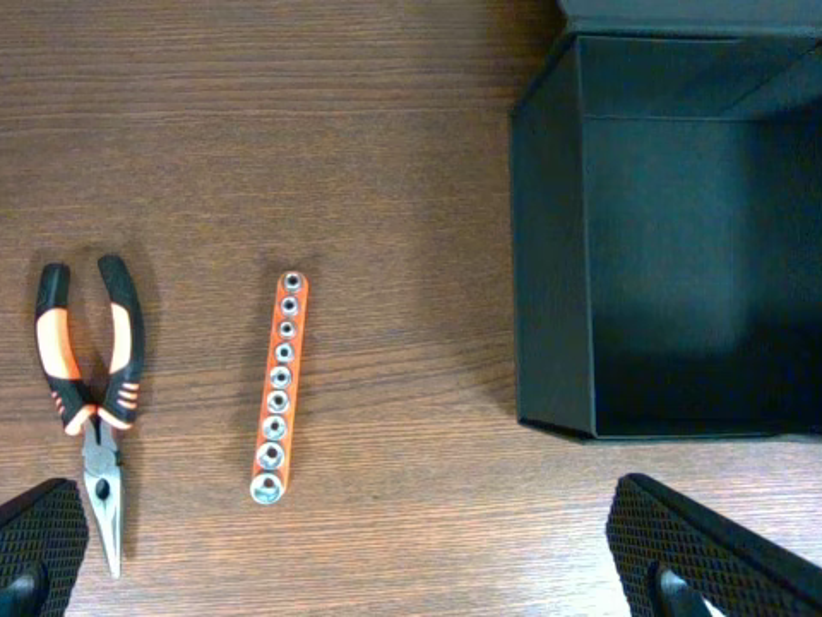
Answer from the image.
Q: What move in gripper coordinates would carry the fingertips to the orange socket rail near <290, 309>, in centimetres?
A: The gripper should go 3.2 centimeters to the left, 5.9 centimeters down and 19.8 centimeters forward.
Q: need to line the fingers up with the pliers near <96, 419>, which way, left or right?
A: Left!
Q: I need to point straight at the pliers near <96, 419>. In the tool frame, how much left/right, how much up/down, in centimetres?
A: In the gripper's own frame, pointing the fingers straight at the pliers near <96, 419> calls for a shift of 13.1 centimeters to the left and 10.5 centimeters down.
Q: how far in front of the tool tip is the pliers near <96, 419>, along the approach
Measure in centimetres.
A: About 16.1 centimeters along the axis.
